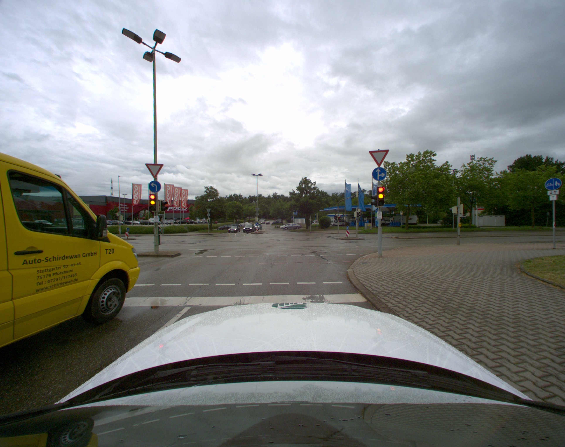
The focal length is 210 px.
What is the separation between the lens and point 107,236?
10.5 feet

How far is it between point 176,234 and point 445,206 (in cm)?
4560

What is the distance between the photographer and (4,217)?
2.12 metres

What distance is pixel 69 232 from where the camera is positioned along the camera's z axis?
287 cm

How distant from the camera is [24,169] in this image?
7.62ft

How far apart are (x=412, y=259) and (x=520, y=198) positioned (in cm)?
5381

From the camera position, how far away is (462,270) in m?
5.99

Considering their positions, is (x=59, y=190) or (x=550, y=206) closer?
(x=59, y=190)

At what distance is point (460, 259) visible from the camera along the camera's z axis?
7647 mm

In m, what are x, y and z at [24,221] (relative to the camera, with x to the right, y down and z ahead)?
(-2.79, -0.01, 2.25)

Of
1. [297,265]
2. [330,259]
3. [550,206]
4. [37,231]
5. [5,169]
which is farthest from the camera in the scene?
[550,206]

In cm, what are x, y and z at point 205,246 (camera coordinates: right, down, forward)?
(-594, 173, 1555)

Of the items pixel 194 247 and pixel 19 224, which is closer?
pixel 19 224

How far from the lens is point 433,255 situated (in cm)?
878

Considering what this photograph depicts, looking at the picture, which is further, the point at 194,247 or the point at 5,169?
the point at 194,247

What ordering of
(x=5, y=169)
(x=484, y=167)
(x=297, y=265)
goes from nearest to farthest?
1. (x=5, y=169)
2. (x=297, y=265)
3. (x=484, y=167)

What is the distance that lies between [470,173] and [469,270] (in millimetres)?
40940

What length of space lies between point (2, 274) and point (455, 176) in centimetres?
4070

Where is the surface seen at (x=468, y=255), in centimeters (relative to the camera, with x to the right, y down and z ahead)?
(746, 133, 869)

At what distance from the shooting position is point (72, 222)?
2.87 meters

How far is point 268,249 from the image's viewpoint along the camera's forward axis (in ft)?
43.0

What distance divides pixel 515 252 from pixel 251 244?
14759 mm

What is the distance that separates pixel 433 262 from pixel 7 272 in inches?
372
